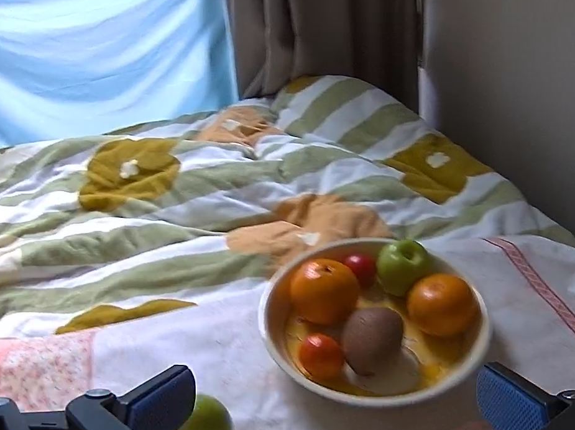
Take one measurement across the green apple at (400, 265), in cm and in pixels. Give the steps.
Physical size ≈ 5.4 cm
Opposite edges: (379, 284), (422, 246)
Size in pixels = √((422 − 379)² + (284 − 246)²) = 57 px
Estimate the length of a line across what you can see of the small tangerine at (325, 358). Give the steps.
Physical size ≈ 3.7 cm
Opposite edges: (297, 351), (343, 363)
Size in pixels = √((343 − 297)² + (363 − 351)²) = 48 px
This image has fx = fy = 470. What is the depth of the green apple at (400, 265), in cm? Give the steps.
Distance = focal length × physical size / size in pixels = 470 × 5.4 / 57 = 44.5 cm
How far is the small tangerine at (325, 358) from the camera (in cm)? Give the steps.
Distance = focal length × physical size / size in pixels = 470 × 3.7 / 48 = 36.2 cm
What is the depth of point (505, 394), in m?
0.121
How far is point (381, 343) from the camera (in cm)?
35.9
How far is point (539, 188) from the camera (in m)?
1.103
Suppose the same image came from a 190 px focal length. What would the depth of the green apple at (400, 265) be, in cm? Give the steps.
Distance = focal length × physical size / size in pixels = 190 × 5.4 / 57 = 18.0 cm
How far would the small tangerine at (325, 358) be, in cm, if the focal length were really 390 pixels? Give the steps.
Distance = focal length × physical size / size in pixels = 390 × 3.7 / 48 = 30.1 cm
